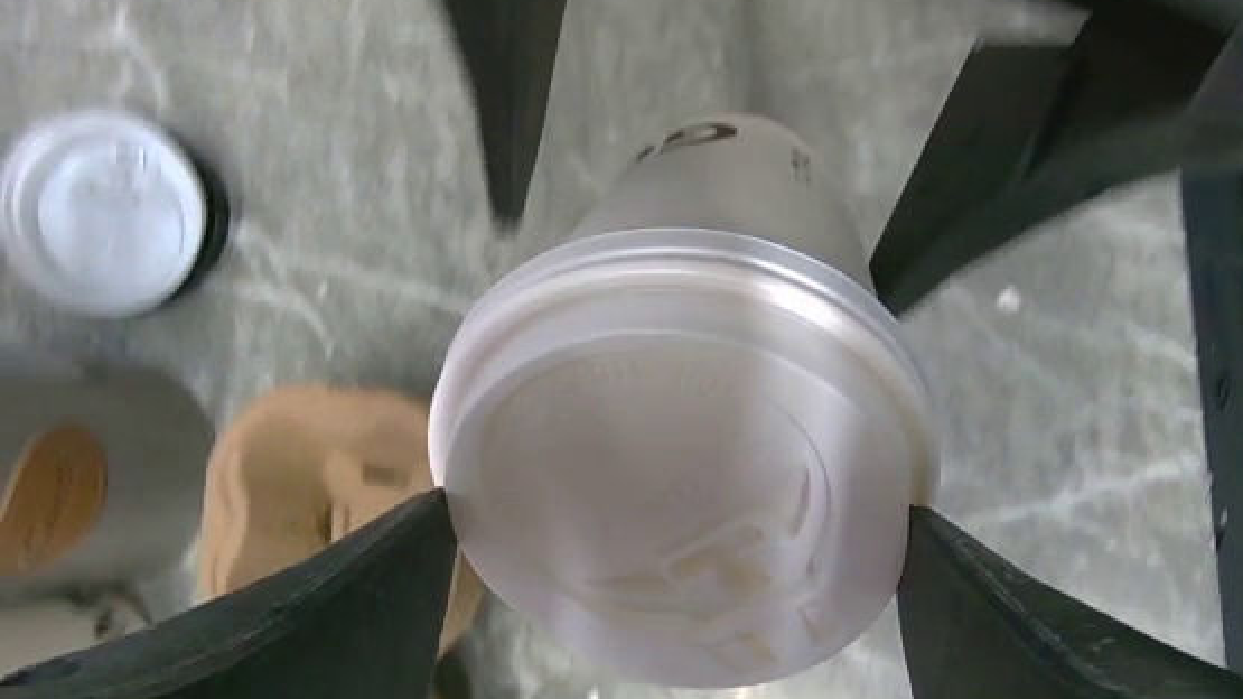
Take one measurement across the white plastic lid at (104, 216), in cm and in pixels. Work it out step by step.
Real size ~ 9.6 cm
Opposite edges: (104, 110), (104, 317)
Apparent size = 317 - 110 = 207 px
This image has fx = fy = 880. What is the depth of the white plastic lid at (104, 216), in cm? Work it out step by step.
Distance = focal length * real size / apparent size = 880 * 9.6 / 207 = 40.8 cm
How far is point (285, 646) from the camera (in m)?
0.089
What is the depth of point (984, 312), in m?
0.370
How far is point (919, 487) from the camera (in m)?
0.141
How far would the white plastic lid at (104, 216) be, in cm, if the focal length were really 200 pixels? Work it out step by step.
Distance = focal length * real size / apparent size = 200 * 9.6 / 207 = 9.3 cm
